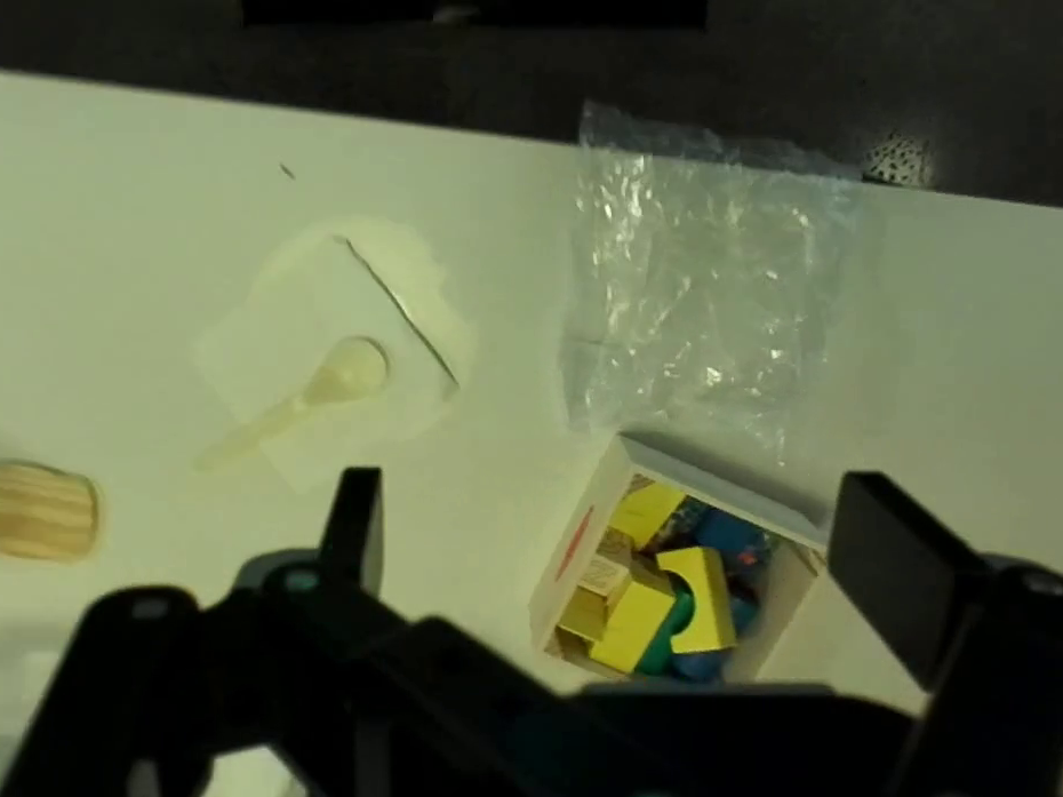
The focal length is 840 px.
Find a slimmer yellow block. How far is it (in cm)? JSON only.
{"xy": [709, 636], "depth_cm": 49.3}
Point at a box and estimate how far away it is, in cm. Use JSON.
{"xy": [648, 487], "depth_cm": 50.4}
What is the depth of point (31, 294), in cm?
51.4
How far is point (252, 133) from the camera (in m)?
0.482
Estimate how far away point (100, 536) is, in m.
0.556
